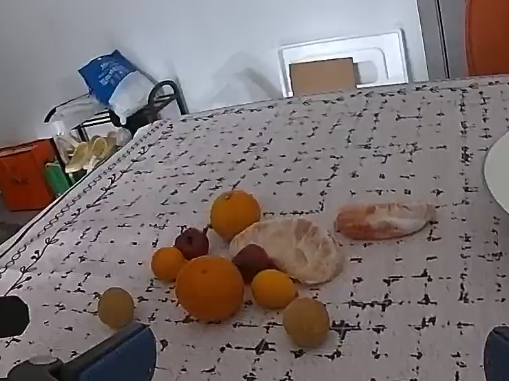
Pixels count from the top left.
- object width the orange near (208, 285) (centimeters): 4.2
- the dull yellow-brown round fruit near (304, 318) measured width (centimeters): 2.4
